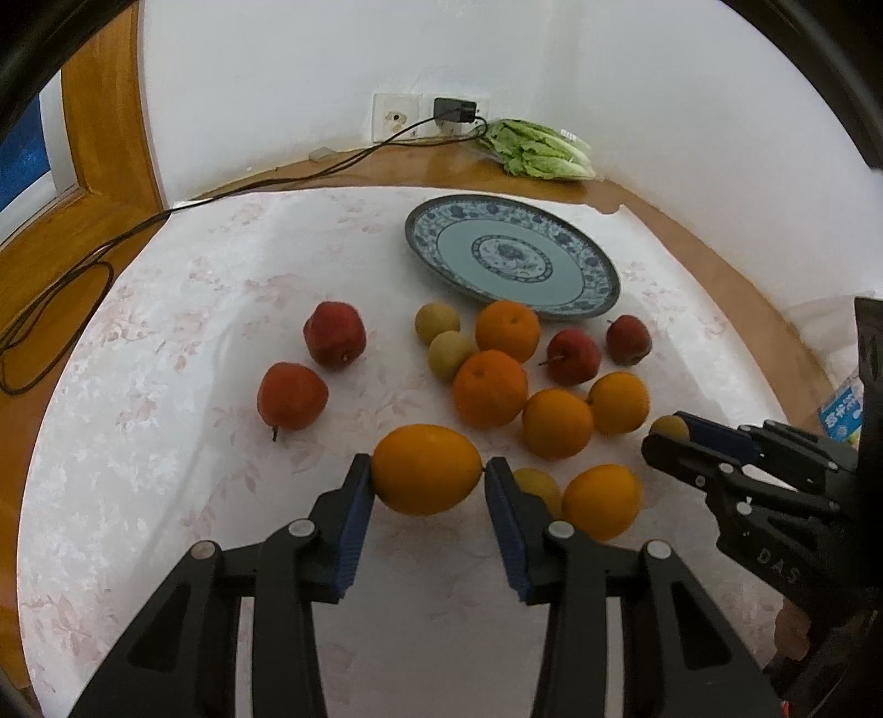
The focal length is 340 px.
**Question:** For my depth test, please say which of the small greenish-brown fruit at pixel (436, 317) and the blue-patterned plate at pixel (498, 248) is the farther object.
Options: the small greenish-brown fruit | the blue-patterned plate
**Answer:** the blue-patterned plate

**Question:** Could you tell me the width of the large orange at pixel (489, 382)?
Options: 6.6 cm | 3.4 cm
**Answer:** 3.4 cm

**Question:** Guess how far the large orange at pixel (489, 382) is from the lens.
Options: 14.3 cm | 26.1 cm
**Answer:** 14.3 cm

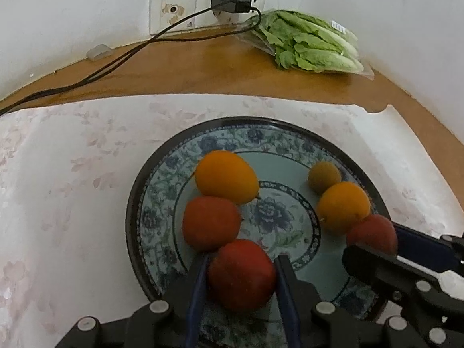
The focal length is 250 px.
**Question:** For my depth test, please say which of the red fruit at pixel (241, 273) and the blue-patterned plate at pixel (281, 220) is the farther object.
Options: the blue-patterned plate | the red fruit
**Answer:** the blue-patterned plate

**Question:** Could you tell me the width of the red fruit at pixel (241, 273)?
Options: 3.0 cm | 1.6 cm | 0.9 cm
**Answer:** 3.0 cm

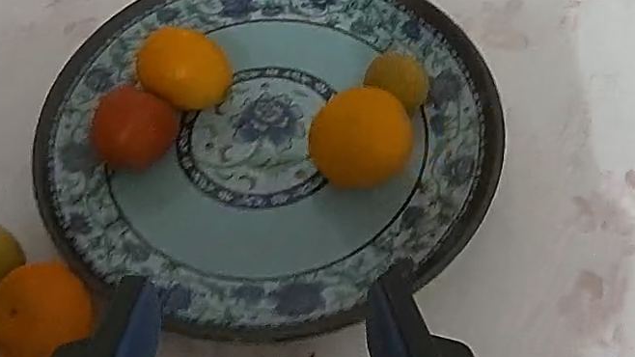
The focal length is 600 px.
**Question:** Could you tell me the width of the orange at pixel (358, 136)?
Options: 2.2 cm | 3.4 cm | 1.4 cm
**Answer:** 3.4 cm

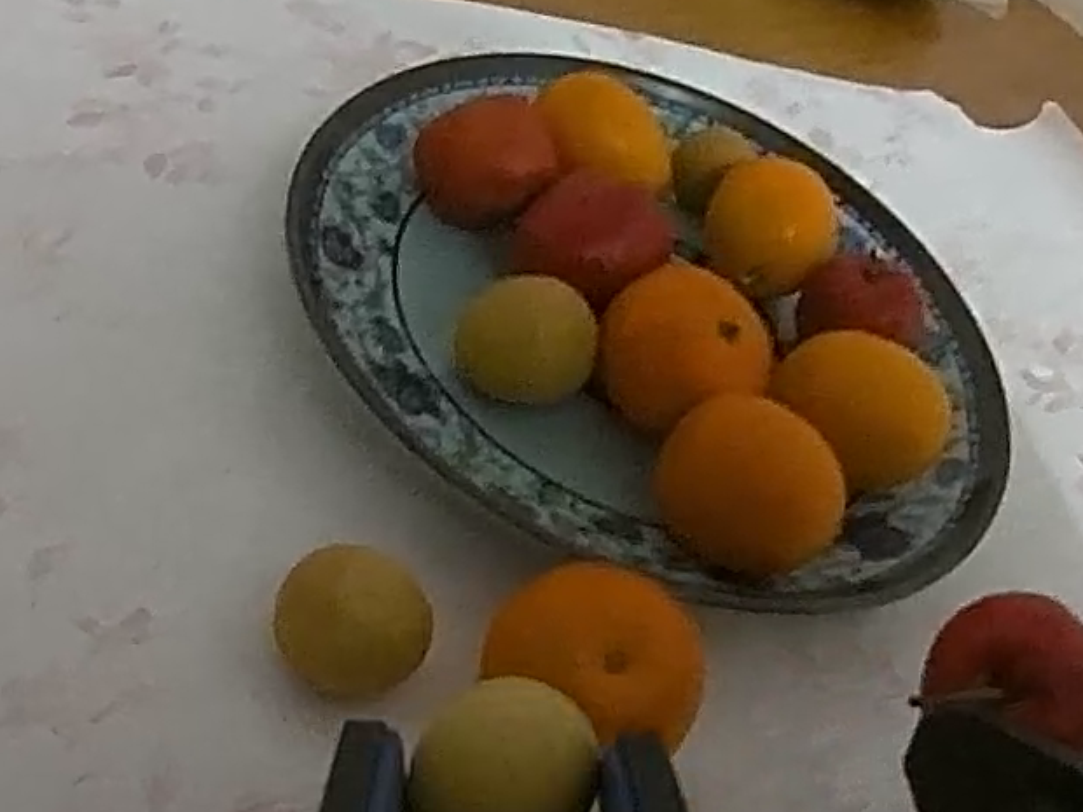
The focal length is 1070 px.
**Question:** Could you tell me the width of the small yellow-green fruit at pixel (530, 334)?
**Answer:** 2.8 cm

